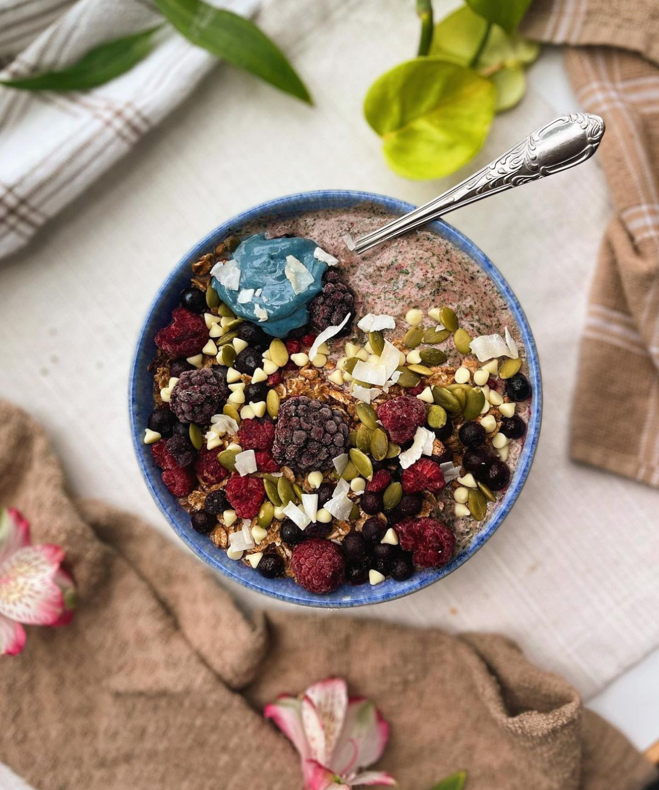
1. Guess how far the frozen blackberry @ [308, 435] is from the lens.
14 inches
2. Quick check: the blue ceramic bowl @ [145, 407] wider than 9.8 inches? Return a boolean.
False
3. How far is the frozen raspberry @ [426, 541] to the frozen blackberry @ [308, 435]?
2 inches
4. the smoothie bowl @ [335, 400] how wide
6 inches
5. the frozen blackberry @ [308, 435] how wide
1 inch
